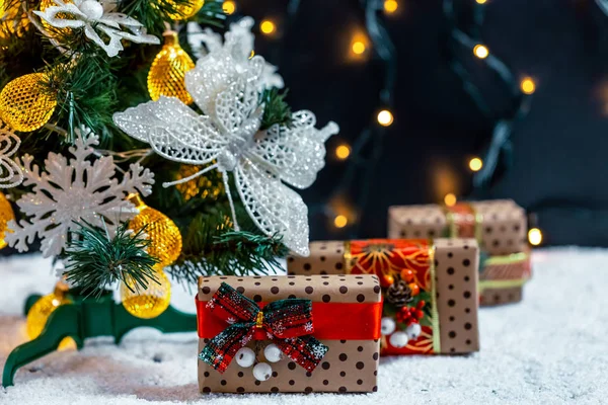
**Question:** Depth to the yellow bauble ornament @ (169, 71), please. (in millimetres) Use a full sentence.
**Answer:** The z-distance from the camera to the yellow bauble ornament @ (169, 71) is 734 millimetres.

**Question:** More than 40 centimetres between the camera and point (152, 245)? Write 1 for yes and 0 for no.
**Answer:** 1

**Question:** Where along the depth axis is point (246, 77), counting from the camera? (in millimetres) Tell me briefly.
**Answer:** Looking through the camera, point (246, 77) is about 747 millimetres away.

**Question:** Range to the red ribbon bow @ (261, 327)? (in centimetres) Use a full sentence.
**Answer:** The distance from the camera to the red ribbon bow @ (261, 327) is 71.3 centimetres.

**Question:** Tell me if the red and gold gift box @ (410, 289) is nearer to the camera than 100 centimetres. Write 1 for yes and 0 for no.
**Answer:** 1

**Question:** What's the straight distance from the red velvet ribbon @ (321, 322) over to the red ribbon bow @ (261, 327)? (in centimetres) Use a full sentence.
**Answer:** The actual distance between the red velvet ribbon @ (321, 322) and the red ribbon bow @ (261, 327) is close to 4.0 centimetres.

